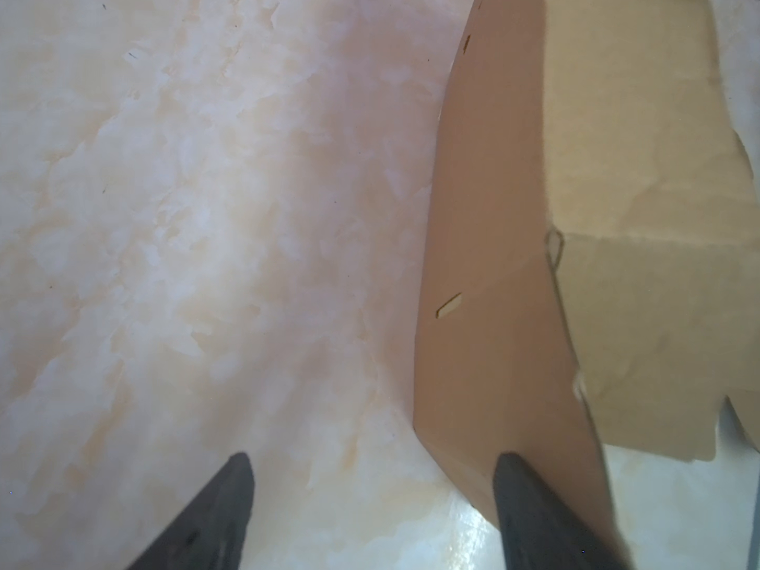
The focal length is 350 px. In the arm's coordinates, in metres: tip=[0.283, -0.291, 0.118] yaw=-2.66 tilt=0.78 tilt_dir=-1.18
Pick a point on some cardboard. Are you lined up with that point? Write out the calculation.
Cardboard: at (593, 174)
Where the gripper would land if it went straight down: (351, 433)
Offset right in the image ≈ 0.050 m
Offset up in the image ≈ 0.066 m
Image right, in the arm's axes = (cos(yaw), sin(yaw)) = (cos(-2.66), sin(-2.66)) = (-0.886, -0.463)
Image up, in the arm's axes = (-sin(yaw), cos(yaw)) = (0.463, -0.886)
Move = offset right × image right + offset up × image up = 0.050 × (-0.886, -0.463) + 0.066 × (0.463, -0.886) = (-0.014, -0.082) m
Target = tip + move = (0.283, -0.291) + (-0.014, -0.082) = (0.269, -0.373) m
Distance to move = √((-0.014)² + (-0.082)²) = 0.083 m
Lined up (within 0.02 m)? 0.083 ≥ 0.02, so no
